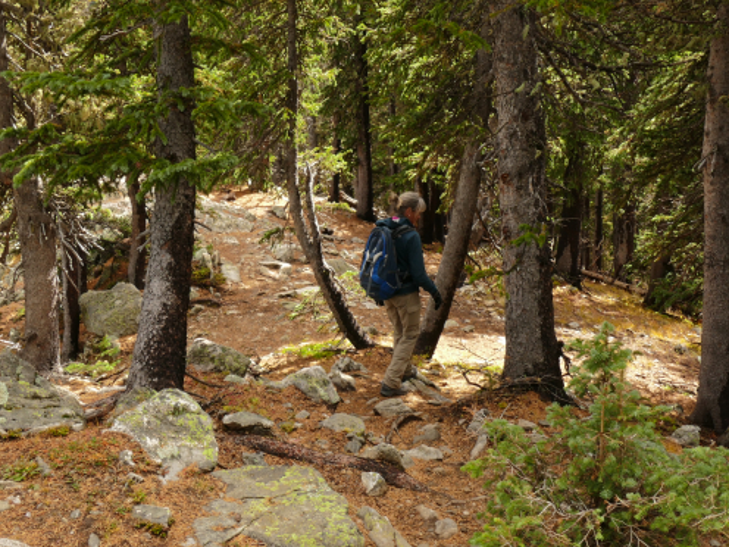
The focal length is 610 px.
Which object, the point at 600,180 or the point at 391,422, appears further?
the point at 600,180

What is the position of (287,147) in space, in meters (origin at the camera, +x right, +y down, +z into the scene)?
(-1.39, -2.26, 10.83)

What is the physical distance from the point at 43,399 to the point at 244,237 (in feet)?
54.3

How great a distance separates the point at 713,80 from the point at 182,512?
896 centimetres

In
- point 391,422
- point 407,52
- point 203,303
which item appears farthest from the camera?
point 203,303

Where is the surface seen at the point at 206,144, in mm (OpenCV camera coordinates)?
(-2676, -2181, 10183)

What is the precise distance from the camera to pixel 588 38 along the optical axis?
9.33 m

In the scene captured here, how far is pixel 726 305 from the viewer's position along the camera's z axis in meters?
9.41

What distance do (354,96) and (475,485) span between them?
13.3 meters

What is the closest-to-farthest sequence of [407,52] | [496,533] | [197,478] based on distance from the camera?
[496,533], [197,478], [407,52]

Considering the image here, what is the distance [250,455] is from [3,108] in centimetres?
836

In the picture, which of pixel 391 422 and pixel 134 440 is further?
pixel 391 422

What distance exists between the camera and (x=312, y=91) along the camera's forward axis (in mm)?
11558

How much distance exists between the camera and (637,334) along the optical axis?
17105mm

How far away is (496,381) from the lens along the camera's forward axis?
9.56 m

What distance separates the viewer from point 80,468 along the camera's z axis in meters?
5.81

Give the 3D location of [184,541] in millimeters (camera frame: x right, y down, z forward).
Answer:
(-1456, 2155, 4985)

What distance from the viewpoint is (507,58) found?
27.4 feet

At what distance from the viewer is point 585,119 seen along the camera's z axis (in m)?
12.0

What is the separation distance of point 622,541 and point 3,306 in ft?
69.2

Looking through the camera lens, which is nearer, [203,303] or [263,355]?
[263,355]

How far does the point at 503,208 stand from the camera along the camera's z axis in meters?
8.69

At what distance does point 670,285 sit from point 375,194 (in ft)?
56.6
